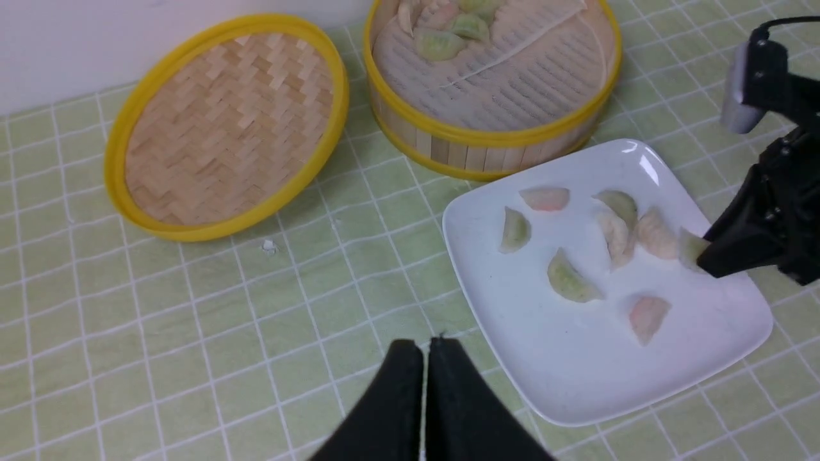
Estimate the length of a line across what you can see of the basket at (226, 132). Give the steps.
Physical size ~ 25.9 cm
Edges: (121, 213), (333, 45)
Size in pixels = sqrt((333 - 121)**2 + (213 - 45)**2) = 270 px
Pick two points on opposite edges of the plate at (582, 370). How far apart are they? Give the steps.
Physical size ~ 23.8 cm
Edges: (547, 163), (665, 397)
Size in pixels = sqrt((665 - 547)**2 + (397 - 163)**2) = 262 px
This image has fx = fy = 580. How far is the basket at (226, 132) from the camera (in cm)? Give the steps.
Depth = focal length * physical size / size in pixels = 580 * 25.9 / 270 = 55.6 cm
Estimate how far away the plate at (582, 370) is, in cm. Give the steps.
Depth = focal length * physical size / size in pixels = 580 * 23.8 / 262 = 52.7 cm
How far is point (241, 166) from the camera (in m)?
0.57
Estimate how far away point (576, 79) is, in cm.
61.2
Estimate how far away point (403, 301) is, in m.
0.52
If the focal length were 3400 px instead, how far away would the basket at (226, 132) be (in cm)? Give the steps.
Depth = focal length * physical size / size in pixels = 3400 * 25.9 / 270 = 326.1 cm
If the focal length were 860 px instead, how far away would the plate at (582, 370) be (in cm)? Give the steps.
Depth = focal length * physical size / size in pixels = 860 * 23.8 / 262 = 78.1 cm
